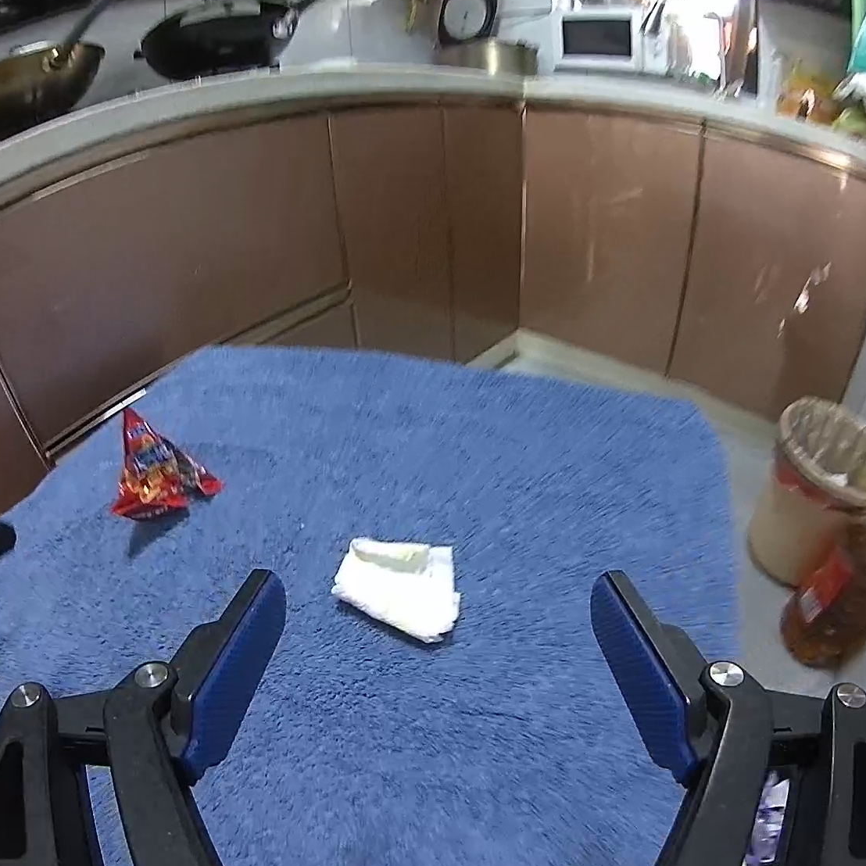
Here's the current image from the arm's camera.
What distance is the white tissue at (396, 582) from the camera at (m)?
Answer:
It's roughly 0.267m from the lens.
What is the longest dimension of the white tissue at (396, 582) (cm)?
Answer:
Best guess, 7.3cm.
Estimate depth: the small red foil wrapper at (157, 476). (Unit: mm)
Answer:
Estimated at 320mm.
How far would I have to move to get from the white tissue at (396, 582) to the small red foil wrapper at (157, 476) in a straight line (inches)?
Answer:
Roughly 8.0in in a straight line.
